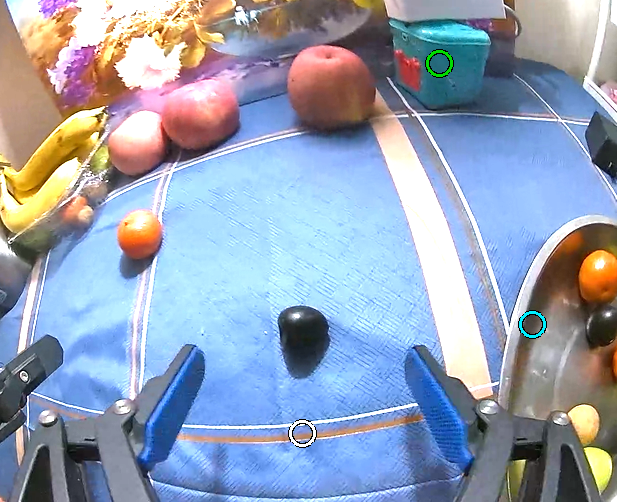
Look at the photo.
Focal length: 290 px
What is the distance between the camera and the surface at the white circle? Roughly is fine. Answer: ~5 inches
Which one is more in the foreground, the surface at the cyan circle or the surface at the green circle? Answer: The surface at the cyan circle
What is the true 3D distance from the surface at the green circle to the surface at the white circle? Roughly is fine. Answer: ~12 inches
